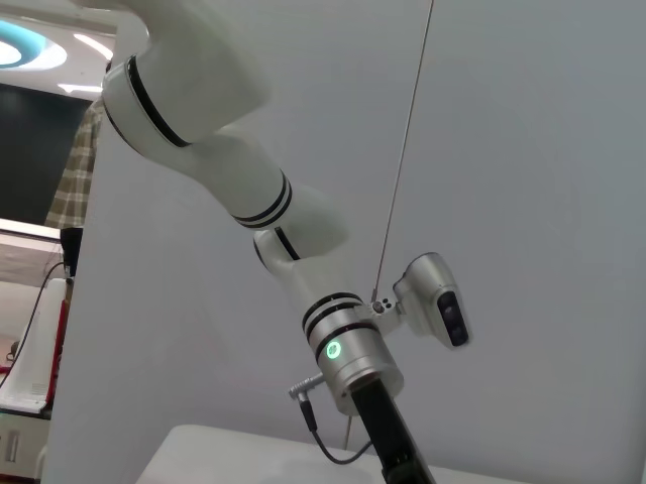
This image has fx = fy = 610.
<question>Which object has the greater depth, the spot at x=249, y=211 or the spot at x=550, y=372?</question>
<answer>the spot at x=550, y=372</answer>
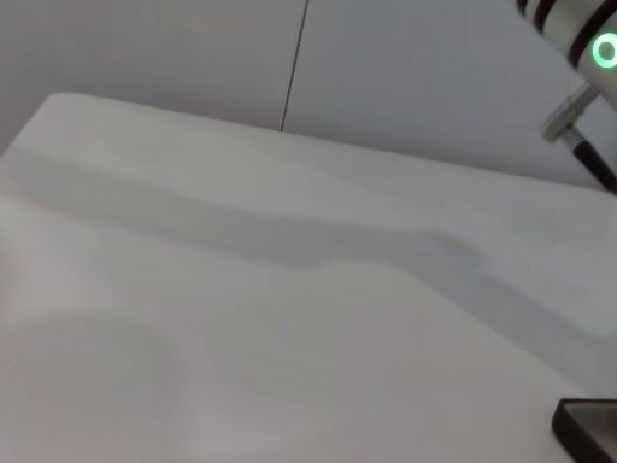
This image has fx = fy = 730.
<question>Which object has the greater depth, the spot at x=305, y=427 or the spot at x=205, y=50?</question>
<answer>the spot at x=205, y=50</answer>
